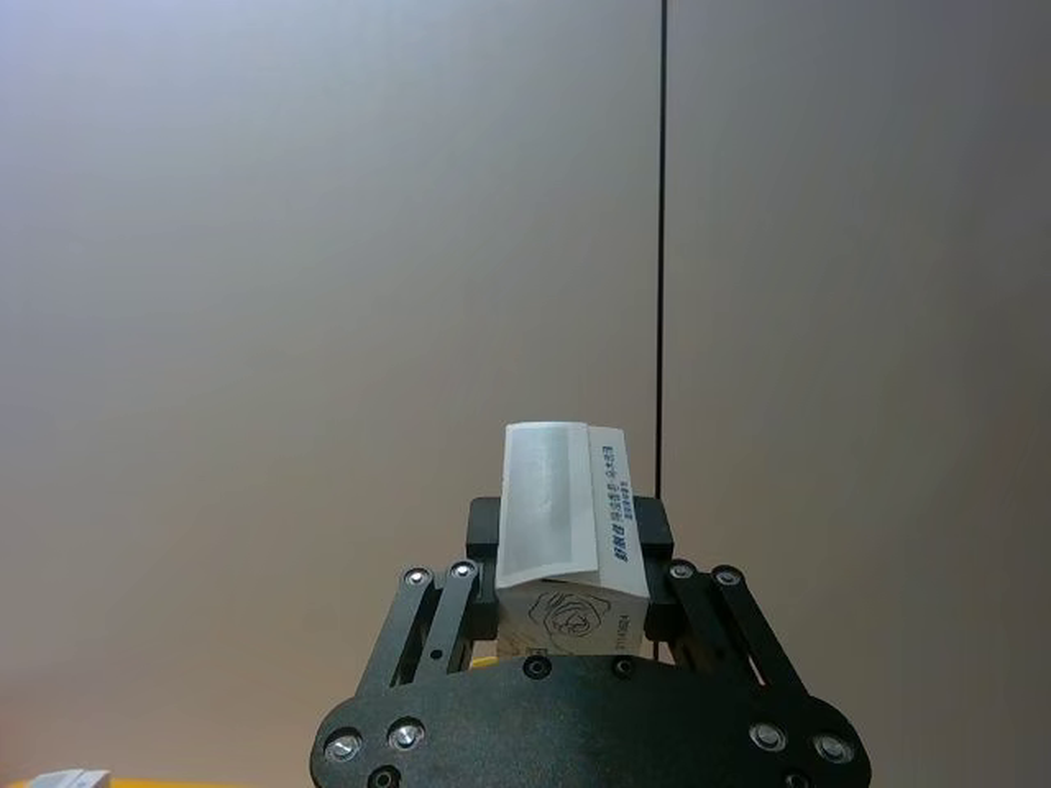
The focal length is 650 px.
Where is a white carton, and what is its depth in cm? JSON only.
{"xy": [570, 573], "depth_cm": 14.5}
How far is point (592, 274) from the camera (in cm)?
46.1
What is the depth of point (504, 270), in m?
0.46
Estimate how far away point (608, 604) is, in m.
0.15
